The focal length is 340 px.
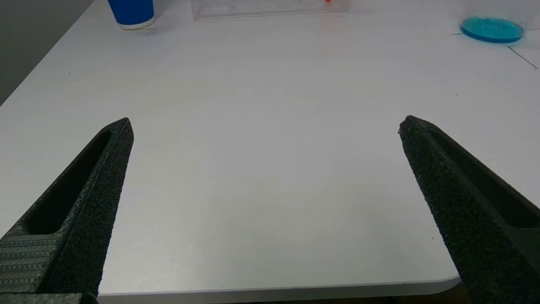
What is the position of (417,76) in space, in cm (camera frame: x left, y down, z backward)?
(-16.1, -8.4, -38.3)

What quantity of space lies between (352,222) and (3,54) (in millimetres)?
954

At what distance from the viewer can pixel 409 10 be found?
0.514 m

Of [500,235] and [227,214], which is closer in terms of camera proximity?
[500,235]

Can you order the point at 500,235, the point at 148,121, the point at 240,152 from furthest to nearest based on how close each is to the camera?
the point at 148,121, the point at 240,152, the point at 500,235

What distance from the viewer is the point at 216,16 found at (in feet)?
1.698

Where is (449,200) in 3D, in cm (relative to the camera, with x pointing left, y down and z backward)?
(-4.9, 1.3, -9.7)

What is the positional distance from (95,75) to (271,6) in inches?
11.22

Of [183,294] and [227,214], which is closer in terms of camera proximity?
[183,294]

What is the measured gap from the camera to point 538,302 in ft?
0.224

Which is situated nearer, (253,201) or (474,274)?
(474,274)

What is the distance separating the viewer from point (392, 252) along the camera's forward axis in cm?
23.1

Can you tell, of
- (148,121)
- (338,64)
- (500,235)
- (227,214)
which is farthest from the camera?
(338,64)

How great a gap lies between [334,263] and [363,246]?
2.4 centimetres

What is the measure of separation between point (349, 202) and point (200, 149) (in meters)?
0.135

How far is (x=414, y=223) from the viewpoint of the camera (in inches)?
9.72

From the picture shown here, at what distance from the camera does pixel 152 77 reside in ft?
1.281

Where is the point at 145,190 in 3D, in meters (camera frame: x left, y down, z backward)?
(0.101, 0.031, -0.269)

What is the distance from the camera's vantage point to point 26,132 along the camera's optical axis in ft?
1.058

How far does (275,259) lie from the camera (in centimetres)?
22.7

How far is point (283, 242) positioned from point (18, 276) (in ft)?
0.615

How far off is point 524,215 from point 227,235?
186mm

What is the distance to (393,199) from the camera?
0.859 feet
